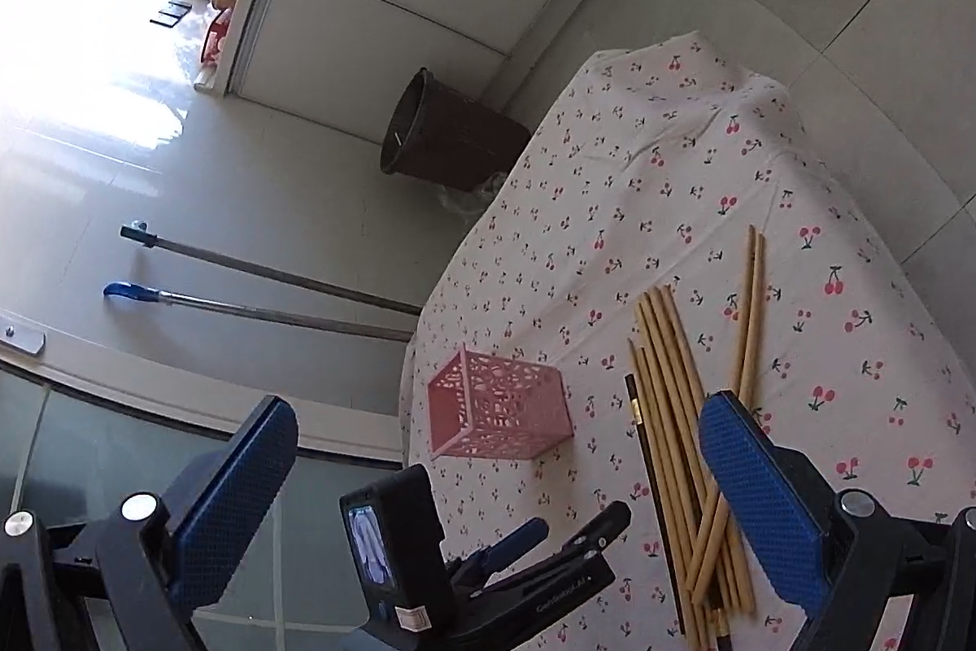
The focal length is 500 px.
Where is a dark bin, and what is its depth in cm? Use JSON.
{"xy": [442, 136], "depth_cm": 105.6}
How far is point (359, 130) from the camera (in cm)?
132.5
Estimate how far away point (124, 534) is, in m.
0.053
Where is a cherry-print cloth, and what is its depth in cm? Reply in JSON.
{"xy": [641, 184], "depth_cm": 40.7}
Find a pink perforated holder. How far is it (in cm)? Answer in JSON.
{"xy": [488, 404], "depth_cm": 38.4}
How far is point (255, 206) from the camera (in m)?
1.003
